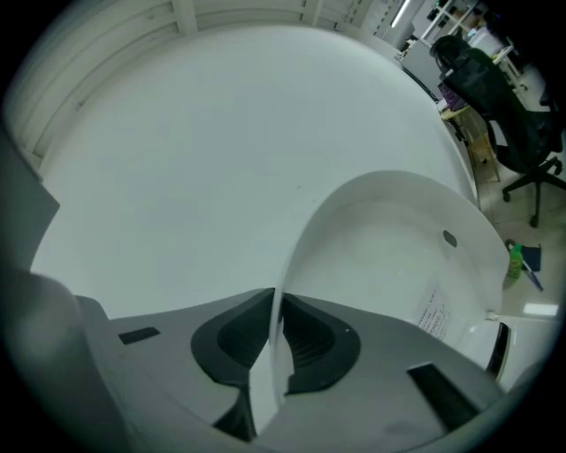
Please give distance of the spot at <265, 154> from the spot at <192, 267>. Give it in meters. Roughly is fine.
About 0.21 meters apart.
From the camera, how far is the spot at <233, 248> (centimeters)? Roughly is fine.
The depth is 17 centimeters.
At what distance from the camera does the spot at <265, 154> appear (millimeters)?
Roughly 205 millimeters.
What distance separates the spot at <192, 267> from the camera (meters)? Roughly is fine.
0.17 meters, roughly.
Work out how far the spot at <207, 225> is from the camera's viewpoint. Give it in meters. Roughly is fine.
0.18 meters.
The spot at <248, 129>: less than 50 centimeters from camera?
yes
